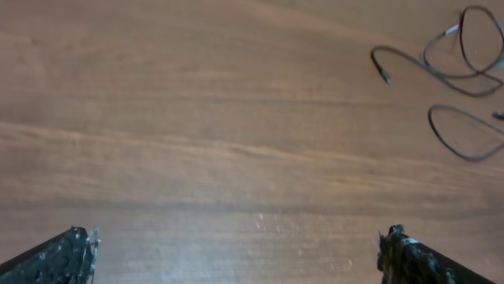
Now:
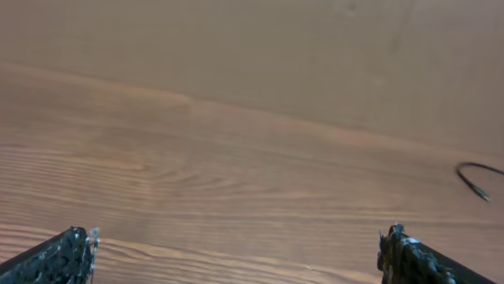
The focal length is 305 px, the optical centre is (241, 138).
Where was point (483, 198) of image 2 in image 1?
[386, 80]
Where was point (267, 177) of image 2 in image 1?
[182, 56]
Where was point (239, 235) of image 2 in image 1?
[147, 116]
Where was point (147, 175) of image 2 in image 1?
[35, 50]
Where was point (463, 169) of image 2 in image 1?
[376, 53]
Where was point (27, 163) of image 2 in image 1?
out of view
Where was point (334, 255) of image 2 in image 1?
[243, 132]
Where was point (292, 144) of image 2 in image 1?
[214, 19]
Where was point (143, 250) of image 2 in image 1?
[35, 134]
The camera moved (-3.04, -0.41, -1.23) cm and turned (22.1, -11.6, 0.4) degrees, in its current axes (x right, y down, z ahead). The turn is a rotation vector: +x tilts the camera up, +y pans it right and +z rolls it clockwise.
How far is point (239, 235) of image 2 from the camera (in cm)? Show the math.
In image 1: (147, 116)
Lens distortion: small
Without the rotation = (147, 116) rotated by (-22.1, 11.6, -0.4) degrees = (210, 236)
Shift in x = 210 - 239 = -29 px
Pixels from centre = 210 - 241 = -31 px
Depth = (focal length · move right - pixels from centre · move ahead) / shift = (305 · (-3.04) - (-31) · (-1.23)) / (-29) = (-927.2 - 38.13) / (-29) = -965.33 / (-29) = 33.3 cm
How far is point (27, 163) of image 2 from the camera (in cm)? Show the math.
In image 1: out of view, so can't triangulate
Depth by eye ≈ 35.2 cm
